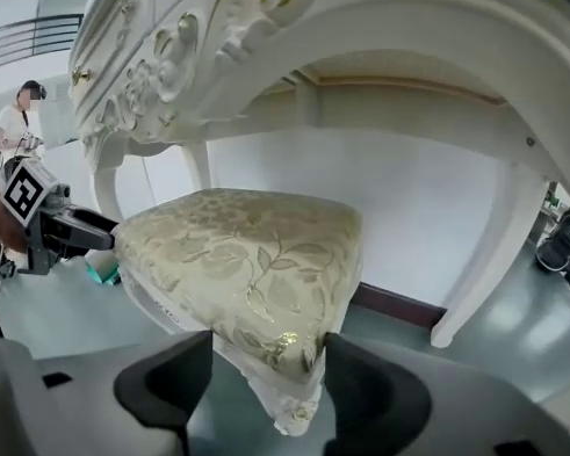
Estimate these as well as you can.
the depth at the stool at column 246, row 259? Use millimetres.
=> 110 millimetres
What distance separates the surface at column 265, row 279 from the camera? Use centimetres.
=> 9.9 centimetres
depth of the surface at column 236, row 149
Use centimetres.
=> 56.4 centimetres
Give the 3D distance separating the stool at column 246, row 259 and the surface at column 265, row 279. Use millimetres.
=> 20 millimetres
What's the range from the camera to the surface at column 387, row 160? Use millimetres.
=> 379 millimetres
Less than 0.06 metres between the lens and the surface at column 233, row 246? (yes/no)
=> No
